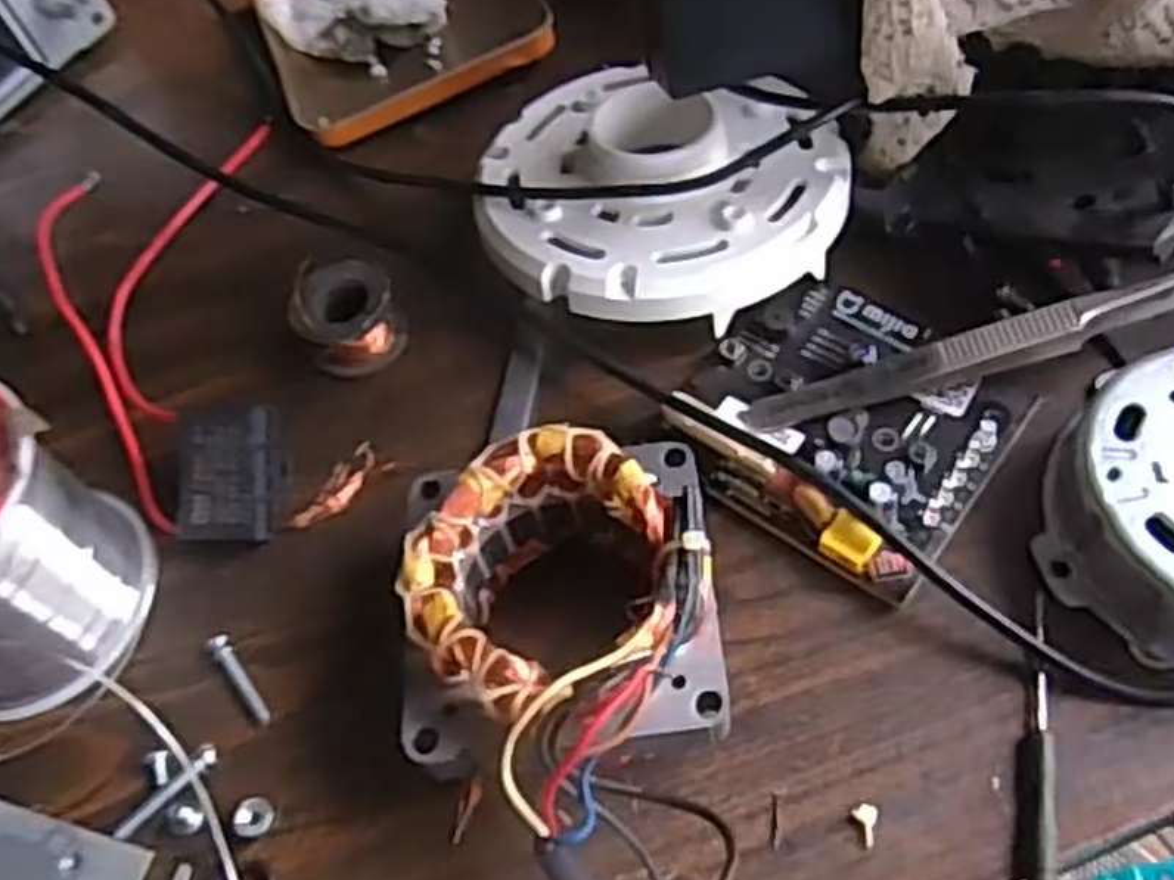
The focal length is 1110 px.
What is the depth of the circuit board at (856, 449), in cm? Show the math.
Edges: (717, 348), (973, 506)
Physical span ≈ 8.2 cm
Span in pixels = sqrt((973 - 717)^2 + (506 - 348)^2) = 301 px
Depth = focal length * physical span / span in pixels = 1110 * 8.2 / 301 = 30.2 cm
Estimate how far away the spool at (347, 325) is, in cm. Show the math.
Edges: (349, 257), (349, 378)
Physical span ≈ 3.6 cm
Span in pixels = 378 - 257 = 121 px
Depth = focal length * physical span / span in pixels = 1110 * 3.6 / 121 = 33.0 cm
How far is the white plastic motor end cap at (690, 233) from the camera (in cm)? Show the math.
Edges: (474, 204), (850, 204)
Physical span ≈ 11.5 cm
Span in pixels = 850 - 474 = 376 px
Depth = focal length * physical span / span in pixels = 1110 * 11.5 / 376 = 33.9 cm
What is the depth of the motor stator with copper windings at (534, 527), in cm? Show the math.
Edges: (602, 433), (602, 751)
Physical span ≈ 7.4 cm
Span in pixels = 751 - 433 = 318 px
Depth = focal length * physical span / span in pixels = 1110 * 7.4 / 318 = 25.8 cm
